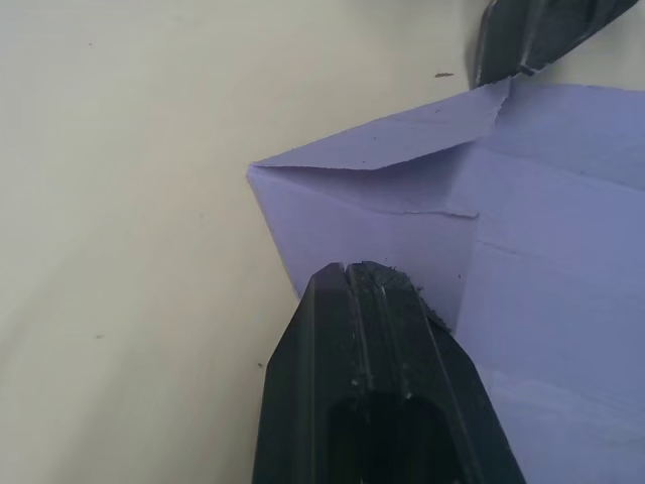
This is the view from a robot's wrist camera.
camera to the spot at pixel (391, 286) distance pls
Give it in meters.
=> 0.074 meters
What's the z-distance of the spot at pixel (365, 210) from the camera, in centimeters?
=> 10.2 centimeters
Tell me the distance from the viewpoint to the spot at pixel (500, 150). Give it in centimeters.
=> 11.0 centimeters
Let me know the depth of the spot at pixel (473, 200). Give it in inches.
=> 4.1 inches
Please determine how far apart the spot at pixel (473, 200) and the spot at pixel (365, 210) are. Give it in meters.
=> 0.029 meters
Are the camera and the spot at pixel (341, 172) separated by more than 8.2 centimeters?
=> yes
